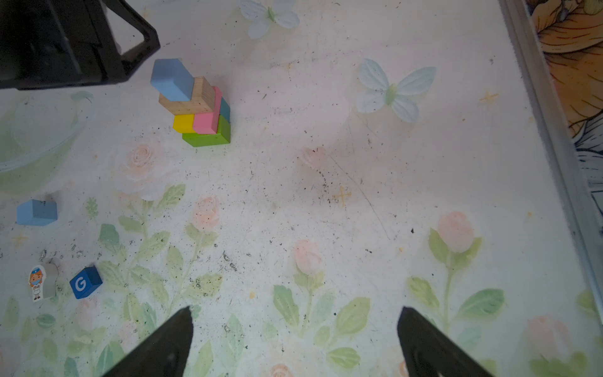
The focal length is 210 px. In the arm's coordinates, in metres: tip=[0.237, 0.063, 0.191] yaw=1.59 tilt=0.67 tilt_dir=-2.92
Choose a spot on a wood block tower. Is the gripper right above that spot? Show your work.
Wood block tower: pixel (199, 104)
Going straight down, the gripper lands at: (316, 267)
Offset right in the picture: about -0.139 m
Offset up in the picture: about 0.193 m
Picture right, in the arm's axes = (cos(yaw), sin(yaw)) = (cos(1.59), sin(1.59)) = (-0.019, 1.000)
Picture up, in the arm's axes = (-sin(yaw), cos(yaw)) = (-1.000, -0.019)
Move = offset right * picture right + offset up * picture up = -0.139 * (-0.019, 1.000) + 0.193 * (-1.000, -0.019) = (-0.190, -0.143) m
Goal = tip + move = (0.237, 0.063) + (-0.190, -0.143) = (0.047, -0.080) m
Length of the move = sqrt((-0.190)^2 + (-0.143)^2) = 0.238 m
Lined up (within 0.02 m)? 0.238 >= 0.02, so no
